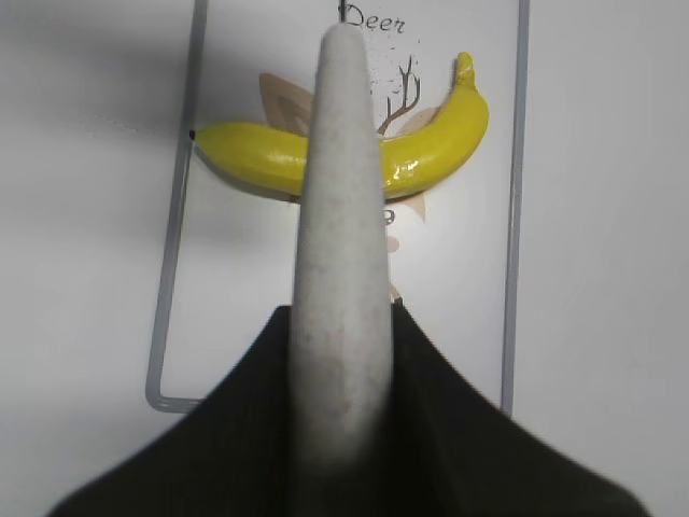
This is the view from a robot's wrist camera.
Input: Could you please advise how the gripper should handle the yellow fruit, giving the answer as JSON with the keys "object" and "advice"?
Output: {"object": "banana", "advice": "Grip it gently around the middle and avoid squeezing hard, in case it bruises."}
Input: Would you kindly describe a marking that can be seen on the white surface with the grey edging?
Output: It has a printed deer design with antlers and the word "Deer" near the top.
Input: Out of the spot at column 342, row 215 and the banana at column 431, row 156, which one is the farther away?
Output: The banana
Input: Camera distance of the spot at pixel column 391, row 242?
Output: 337 mm
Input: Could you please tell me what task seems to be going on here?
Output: The gripper seems to be picking up or placing a yellow banana on a white surface with a grey border.
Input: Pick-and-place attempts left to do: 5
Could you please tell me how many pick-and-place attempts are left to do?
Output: There are 5 pick-and-place attempts left to do.
